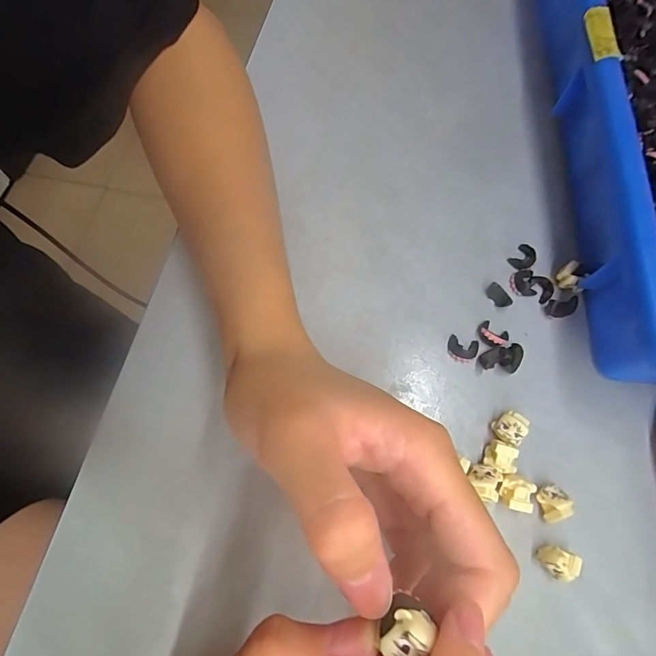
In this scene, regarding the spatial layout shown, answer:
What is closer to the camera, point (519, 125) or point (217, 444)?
point (217, 444)

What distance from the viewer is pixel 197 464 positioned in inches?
8.27

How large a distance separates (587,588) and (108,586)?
0.714 feet

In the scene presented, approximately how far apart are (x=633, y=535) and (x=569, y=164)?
20.8cm

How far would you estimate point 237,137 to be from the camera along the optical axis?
213 mm

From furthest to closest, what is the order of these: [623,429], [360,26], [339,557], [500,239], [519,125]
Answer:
[360,26] → [519,125] → [500,239] → [623,429] → [339,557]

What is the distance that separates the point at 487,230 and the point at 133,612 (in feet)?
0.891

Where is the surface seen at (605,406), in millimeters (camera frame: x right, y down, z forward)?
(146, 41, 221)

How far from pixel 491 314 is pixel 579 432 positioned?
0.075 metres

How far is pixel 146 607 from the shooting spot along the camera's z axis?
187mm

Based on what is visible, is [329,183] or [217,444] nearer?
[217,444]

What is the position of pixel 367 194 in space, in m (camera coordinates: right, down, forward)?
(0.026, -0.087, 0.272)

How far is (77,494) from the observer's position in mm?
199

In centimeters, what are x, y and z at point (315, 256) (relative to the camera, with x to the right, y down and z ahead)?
(-0.7, -4.2, 24.8)

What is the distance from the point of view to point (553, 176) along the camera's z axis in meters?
0.264

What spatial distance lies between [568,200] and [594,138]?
35mm

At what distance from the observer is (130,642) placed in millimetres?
184

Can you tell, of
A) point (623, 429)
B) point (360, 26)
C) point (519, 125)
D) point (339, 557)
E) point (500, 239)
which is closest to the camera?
point (339, 557)

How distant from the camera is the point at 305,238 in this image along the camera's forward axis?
0.828 feet

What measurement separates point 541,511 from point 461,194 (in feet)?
0.615

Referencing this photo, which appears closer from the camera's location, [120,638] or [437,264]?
[120,638]

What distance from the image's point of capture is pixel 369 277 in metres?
0.247

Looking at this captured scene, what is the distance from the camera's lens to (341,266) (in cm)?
24.8
